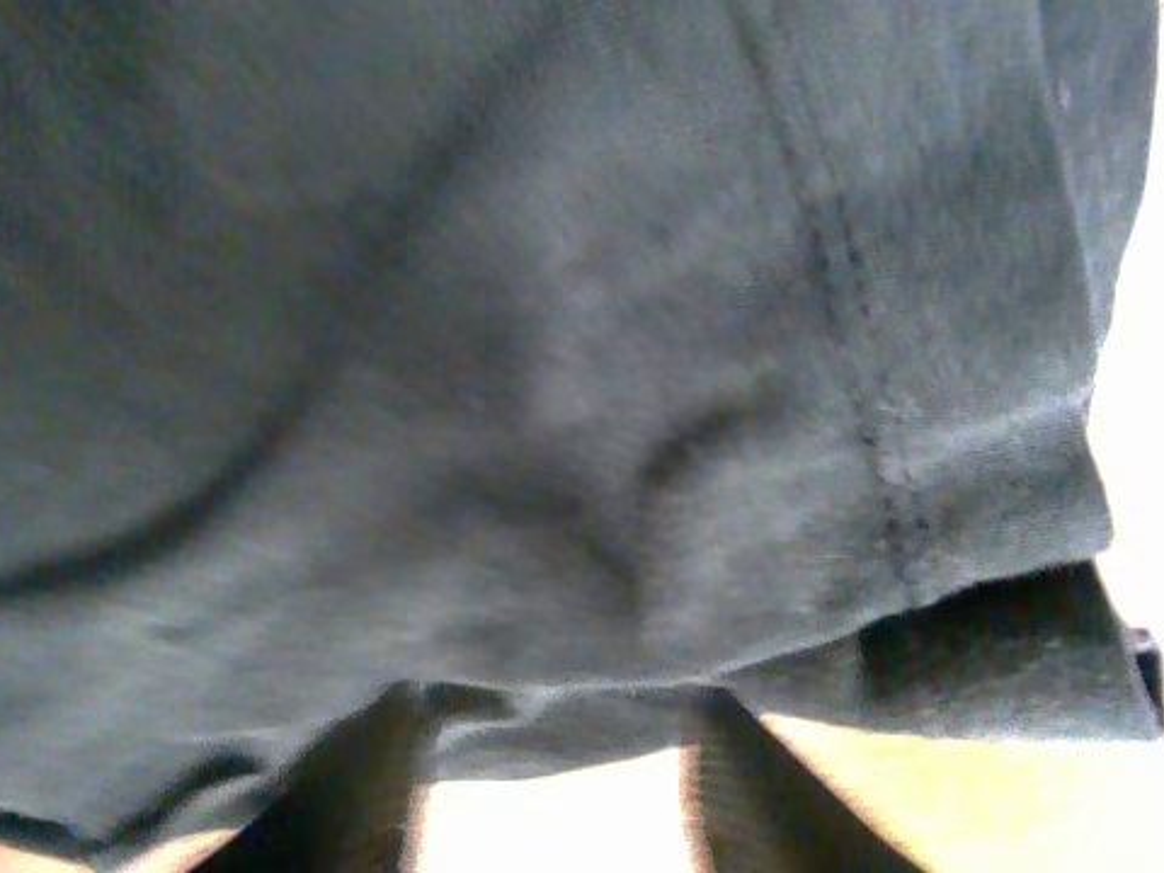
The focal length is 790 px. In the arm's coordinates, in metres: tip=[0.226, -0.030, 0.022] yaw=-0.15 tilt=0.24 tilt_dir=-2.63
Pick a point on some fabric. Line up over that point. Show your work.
Fabric: at (483, 347)
Where the gripper would land: (591, 567)
Error right in the image ≈ -0.016 m
Error up in the image ≈ 0.033 m
Image right, in the arm's axes = (cos(yaw), sin(yaw)) = (cos(-0.15), sin(-0.15)) = (0.989, -0.149)
Image up, in the arm's axes = (-sin(yaw), cos(yaw)) = (0.149, 0.989)
Move = error right · image right + error up · image up = -0.016 · (0.989, -0.149) + 0.033 · (0.149, 0.989) = (-0.011, 0.035) m
New position = tip + move = (0.226, -0.030) + (-0.011, 0.035) = (0.215, 0.005) m
Distance to move = √((-0.011)² + 0.035²) = 0.037 m
Lined up to begin with (within 0.02 m)? 0.037 ≥ 0.02, so no
